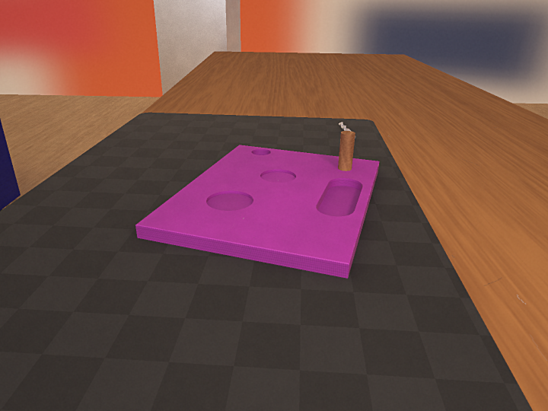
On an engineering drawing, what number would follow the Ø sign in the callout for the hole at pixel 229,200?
Approximately 0.04 m.
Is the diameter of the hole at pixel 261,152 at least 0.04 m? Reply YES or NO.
NO.
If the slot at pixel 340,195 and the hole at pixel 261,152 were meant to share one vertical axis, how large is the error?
Approximately 0.14 m.
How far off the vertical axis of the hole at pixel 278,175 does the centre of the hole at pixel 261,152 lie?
Approximately 0.08 m.
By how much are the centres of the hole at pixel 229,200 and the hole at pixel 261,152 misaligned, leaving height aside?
Approximately 0.13 m.
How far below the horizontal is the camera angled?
Approximately 26 degrees.
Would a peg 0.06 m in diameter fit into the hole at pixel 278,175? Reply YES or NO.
NO.
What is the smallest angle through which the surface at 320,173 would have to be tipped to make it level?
Approximately 0 degrees.
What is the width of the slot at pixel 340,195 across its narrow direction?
Approximately 0.03 m.
